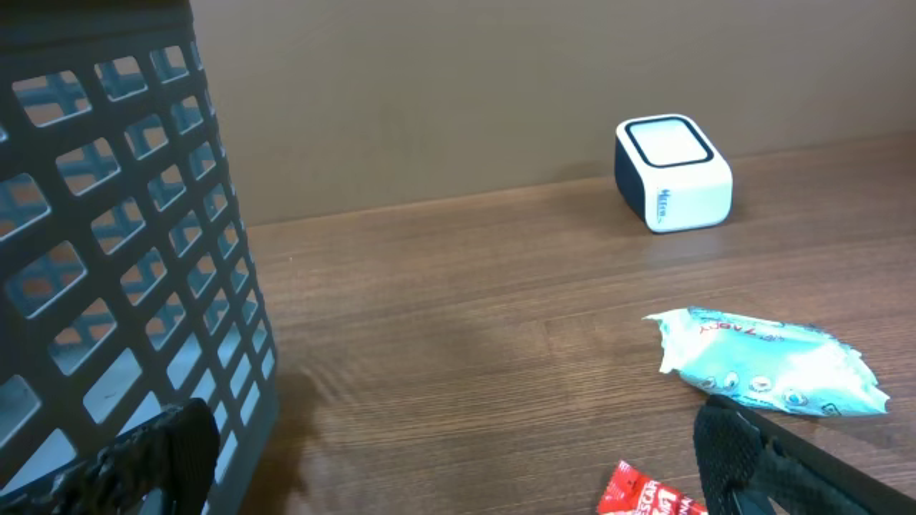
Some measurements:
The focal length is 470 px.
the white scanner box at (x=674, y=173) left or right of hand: Right
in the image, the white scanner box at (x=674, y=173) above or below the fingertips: Above
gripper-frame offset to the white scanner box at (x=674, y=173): Right by 0.211 m, then down by 0.053 m, then forward by 0.375 m
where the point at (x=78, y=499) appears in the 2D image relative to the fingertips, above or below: Below
